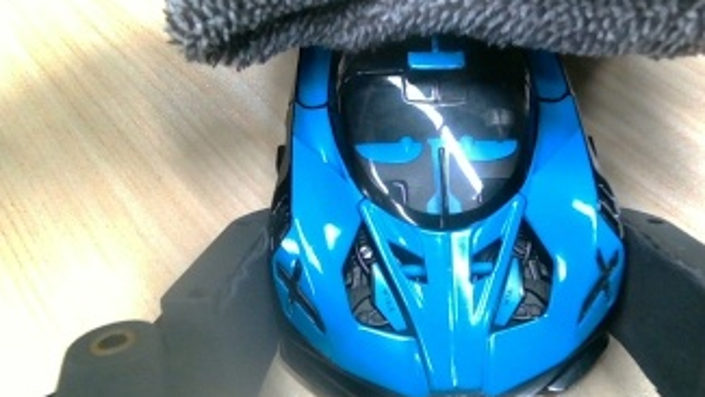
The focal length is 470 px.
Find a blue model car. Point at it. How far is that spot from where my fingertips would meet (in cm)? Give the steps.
Where the fingertips would meet: at (437, 237), depth ≈ 11.2 cm
Blue model car: at (447, 254), depth ≈ 7.5 cm
Forward = object depth - fingertip depth = 7.5 - 11.2 = -3.7 cm
Right of the fingertips ≈ -0.1 cm
Down from the fingertips ≈ 0.1 cm
Total distance = sqrt(forward^2 + right^2 + down^2) = sqrt((-3.7)^2 + (-0.1)^2 + 0.1^2) = 3.7 cm
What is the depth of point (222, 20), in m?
0.08
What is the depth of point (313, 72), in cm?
8.9
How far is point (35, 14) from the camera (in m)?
0.16
